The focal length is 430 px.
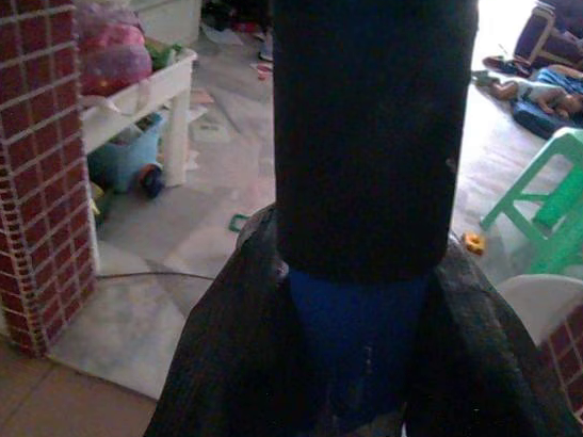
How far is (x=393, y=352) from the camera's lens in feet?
0.212

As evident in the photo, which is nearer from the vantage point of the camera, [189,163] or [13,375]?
[13,375]

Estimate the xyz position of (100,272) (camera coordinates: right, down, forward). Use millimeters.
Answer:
(-442, 124, 1034)

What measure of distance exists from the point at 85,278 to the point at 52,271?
0.127m

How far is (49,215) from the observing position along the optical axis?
72.9 centimetres

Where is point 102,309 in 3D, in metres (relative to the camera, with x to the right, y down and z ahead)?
(-0.407, 0.196, 0.967)

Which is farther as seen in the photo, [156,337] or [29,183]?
[156,337]

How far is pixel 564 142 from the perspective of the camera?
1.260 metres

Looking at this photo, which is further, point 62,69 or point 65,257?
point 65,257

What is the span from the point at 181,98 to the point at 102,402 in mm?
737

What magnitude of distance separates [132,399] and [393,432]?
35.20 inches

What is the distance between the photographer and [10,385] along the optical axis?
82.8 centimetres

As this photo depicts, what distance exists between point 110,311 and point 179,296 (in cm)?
14.8

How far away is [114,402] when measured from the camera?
2.762 ft

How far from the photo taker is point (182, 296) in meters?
1.032

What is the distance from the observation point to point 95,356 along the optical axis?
89.2 cm

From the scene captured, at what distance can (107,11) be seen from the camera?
851 mm
